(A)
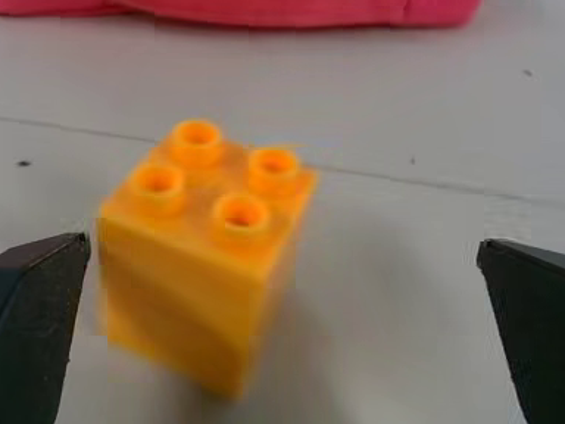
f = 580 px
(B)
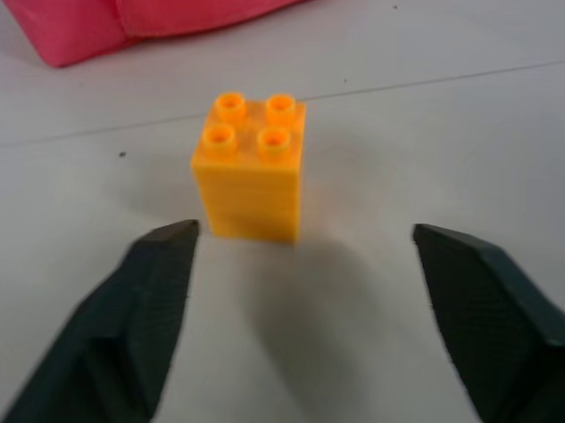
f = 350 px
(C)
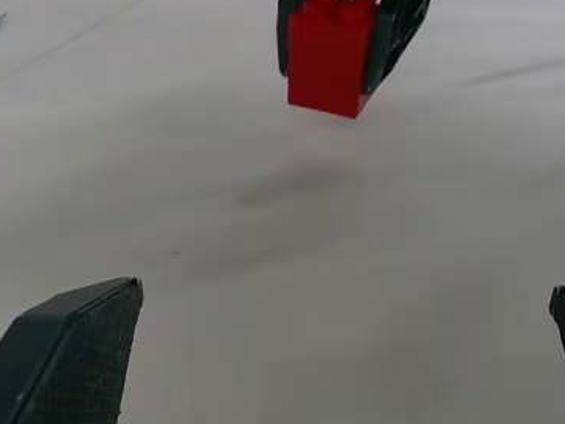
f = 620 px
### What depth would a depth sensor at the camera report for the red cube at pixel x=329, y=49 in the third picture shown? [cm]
25cm.

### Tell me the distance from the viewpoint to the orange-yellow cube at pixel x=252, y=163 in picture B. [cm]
11cm.

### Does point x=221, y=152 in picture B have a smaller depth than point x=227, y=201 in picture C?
Yes.

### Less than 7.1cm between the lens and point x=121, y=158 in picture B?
No.

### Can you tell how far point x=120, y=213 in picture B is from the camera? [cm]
14cm.

